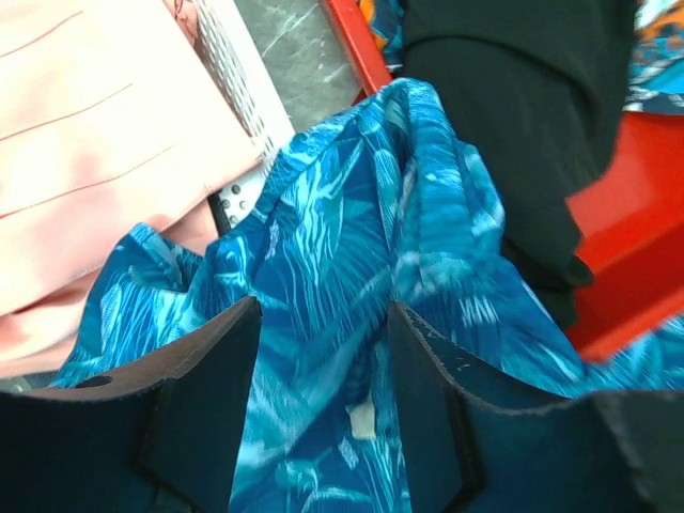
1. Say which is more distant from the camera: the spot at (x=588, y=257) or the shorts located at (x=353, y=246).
spot at (x=588, y=257)
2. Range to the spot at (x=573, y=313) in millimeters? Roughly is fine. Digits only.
291
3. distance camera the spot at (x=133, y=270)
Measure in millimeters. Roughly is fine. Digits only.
200
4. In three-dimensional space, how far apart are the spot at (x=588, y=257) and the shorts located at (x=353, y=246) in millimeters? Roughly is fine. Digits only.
237
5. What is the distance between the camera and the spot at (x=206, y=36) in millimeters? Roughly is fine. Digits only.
245
